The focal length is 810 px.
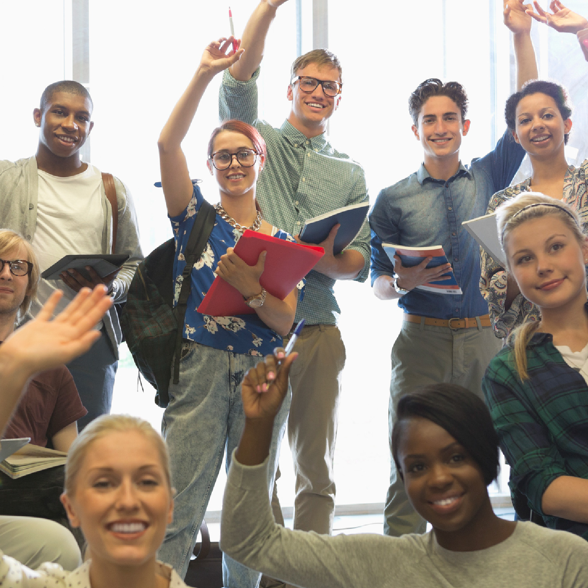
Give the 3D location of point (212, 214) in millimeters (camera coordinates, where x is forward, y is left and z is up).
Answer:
(2338, 233, 227)

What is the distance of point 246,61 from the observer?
8.57 feet

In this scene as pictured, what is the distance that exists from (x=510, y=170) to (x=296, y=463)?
132 centimetres

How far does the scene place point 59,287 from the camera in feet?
8.84

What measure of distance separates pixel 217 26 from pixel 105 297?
299 centimetres

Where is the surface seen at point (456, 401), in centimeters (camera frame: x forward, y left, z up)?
(135, -27, -18)

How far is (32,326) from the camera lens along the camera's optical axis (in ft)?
3.52

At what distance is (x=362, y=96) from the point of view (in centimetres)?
407

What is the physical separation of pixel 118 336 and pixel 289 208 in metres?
0.74

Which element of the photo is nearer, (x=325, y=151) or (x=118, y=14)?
(x=325, y=151)

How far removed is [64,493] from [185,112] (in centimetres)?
127

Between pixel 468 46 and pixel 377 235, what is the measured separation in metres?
1.67

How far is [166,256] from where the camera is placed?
7.71 feet

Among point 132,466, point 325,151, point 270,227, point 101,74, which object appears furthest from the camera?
point 101,74

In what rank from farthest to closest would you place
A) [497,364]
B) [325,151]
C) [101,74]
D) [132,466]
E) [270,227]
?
[101,74] → [325,151] → [270,227] → [497,364] → [132,466]

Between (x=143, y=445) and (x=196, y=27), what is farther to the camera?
(x=196, y=27)

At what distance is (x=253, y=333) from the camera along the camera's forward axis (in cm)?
229

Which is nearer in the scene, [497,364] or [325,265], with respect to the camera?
[497,364]

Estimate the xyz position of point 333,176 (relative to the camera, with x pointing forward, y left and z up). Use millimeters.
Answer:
(2892, -141, 413)

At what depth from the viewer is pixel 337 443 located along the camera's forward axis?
4.03m

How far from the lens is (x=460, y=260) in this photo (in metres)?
2.88

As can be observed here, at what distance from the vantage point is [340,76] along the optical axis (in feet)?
9.64

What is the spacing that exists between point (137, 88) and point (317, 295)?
154 centimetres
